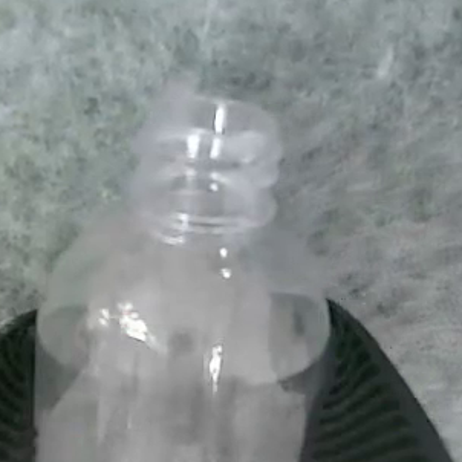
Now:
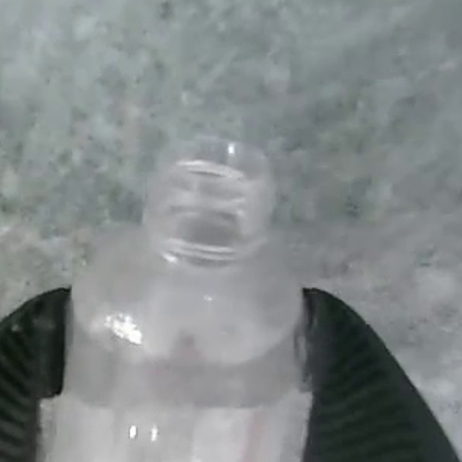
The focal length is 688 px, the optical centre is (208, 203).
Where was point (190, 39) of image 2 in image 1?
[115, 136]
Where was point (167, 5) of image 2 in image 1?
[94, 100]
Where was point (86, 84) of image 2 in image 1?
out of view
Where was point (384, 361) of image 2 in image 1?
on the gripper
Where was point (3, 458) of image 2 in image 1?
on the gripper
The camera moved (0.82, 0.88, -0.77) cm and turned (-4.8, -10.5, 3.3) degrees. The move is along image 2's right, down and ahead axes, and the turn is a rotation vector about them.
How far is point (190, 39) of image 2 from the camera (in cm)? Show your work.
In image 1: (115, 136)
Lens distortion: small
With the camera's turn undone = (115, 136) rotated by (4.8, 10.5, -3.3) degrees = (236, 80)
Parallax in x = 236 - 190 = 46 px
Pixels from centre = 236 - 208 = 28 px
Depth = (focal length * move right - pixels from centre * move ahead) / parallax = (688 * 0.82 - 28 * (-0.77)) / 46 = (564.16 - (-21.56)) / 46 = 585.72 / 46 = 12.7 cm
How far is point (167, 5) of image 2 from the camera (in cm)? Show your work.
In image 1: (94, 100)
Lens distortion: small
With the camera's turn undone = (94, 100) rotated by (4.8, 10.5, -3.3) degrees = (213, 45)
Parallax in x = 213 - 167 = 46 px
Pixels from centre = 213 - 208 = 5 px
Depth = (focal length * move right - pixels from centre * move ahead) / parallax = (688 * 0.82 - 5 * (-0.77)) / 46 = (564.16 - (-3.85)) / 46 = 568.01 / 46 = 12.3 cm
